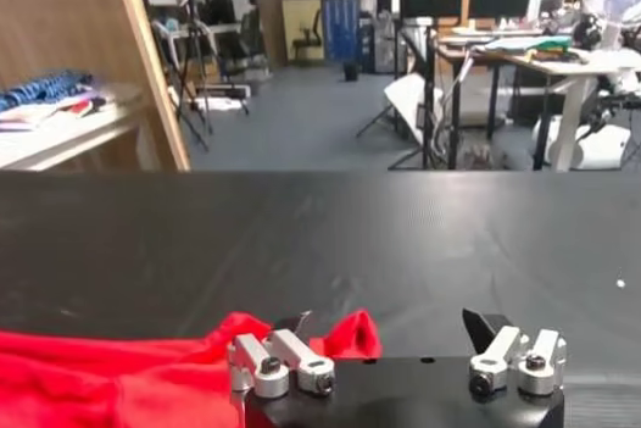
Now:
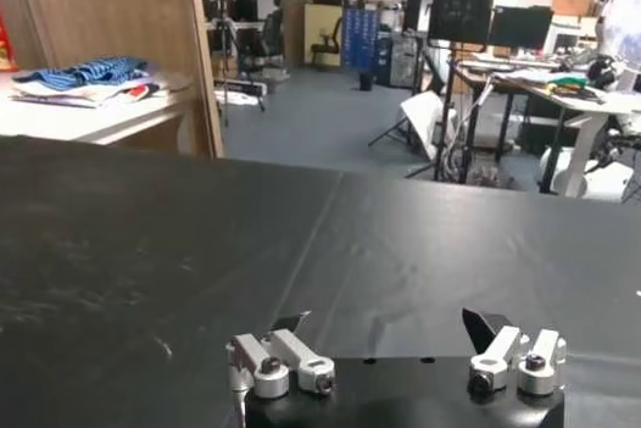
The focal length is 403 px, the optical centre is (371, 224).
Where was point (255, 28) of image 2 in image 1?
[234, 30]
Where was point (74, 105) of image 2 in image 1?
[8, 130]
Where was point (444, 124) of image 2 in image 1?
[428, 106]
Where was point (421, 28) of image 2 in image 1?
[394, 9]
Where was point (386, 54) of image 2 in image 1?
[369, 41]
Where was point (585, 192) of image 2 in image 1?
[582, 159]
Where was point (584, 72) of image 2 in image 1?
[569, 35]
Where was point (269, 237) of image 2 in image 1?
[182, 260]
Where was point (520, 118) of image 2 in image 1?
[510, 91]
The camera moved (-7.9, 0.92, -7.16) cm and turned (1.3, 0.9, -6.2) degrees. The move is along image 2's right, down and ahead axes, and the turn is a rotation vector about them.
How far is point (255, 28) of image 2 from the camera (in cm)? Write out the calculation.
In image 1: (234, 30)
Lens distortion: small
Without the rotation = (234, 30) rotated by (-1.3, -0.9, 6.2) degrees = (250, 26)
Disparity in x = 250 - 255 = -5 px, too small to triangulate
Depth by eye ~ 549.3 cm
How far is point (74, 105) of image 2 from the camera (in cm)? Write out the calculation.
In image 1: (8, 130)
Lens distortion: small
Without the rotation = (8, 130) rotated by (-1.3, -0.9, 6.2) degrees = (11, 99)
Disparity in x = 11 - 74 = -63 px
Pixels from centre = 11 - 371 = -360 px
Depth = (focal length * move right - pixels from centre * move ahead) / disparity = (403 * (-7.9) - (-360) * (-7.16)) / (-63) = (-3183.7 - 2577.6) / (-63) = -5761.3 / (-63) = 91.4 cm
